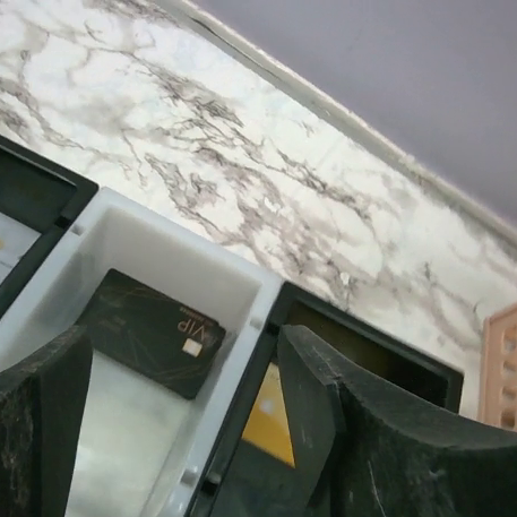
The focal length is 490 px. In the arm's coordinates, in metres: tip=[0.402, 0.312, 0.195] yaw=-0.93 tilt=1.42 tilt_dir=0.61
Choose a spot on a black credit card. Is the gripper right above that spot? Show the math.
Black credit card: at (149, 333)
Going straight down, the gripper lands at: (134, 451)
Gap right in the image ≈ 0.004 m
Gap up in the image ≈ 0.073 m
Image right, in the arm's axes = (cos(yaw), sin(yaw)) = (cos(-0.93), sin(-0.93)) = (0.598, -0.802)
Image up, in the arm's axes = (-sin(yaw), cos(yaw)) = (0.802, 0.598)
Move = gap right × image right + gap up × image up = 0.004 × (0.598, -0.802) + 0.073 × (0.802, 0.598) = (0.061, 0.040) m
Target = tip + move = (0.402, 0.312) + (0.061, 0.040) = (0.463, 0.352) m
Distance to move = √(0.061² + 0.040²) = 0.073 m
Lined up (within 0.02 m)? 0.073 ≥ 0.02, so no
